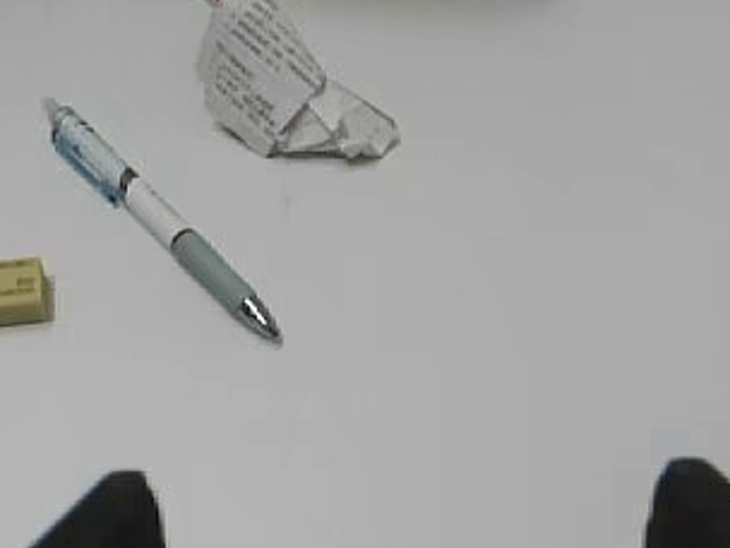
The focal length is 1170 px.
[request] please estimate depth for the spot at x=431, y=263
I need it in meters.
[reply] 0.433 m.
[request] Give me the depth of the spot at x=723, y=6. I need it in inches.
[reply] 20.9 in.
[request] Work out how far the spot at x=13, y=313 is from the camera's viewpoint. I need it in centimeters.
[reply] 40.7 cm.
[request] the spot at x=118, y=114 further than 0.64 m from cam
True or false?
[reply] False.
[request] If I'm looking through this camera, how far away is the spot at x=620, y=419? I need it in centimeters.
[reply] 39.2 cm.
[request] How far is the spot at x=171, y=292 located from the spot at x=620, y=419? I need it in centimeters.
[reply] 16.3 cm.
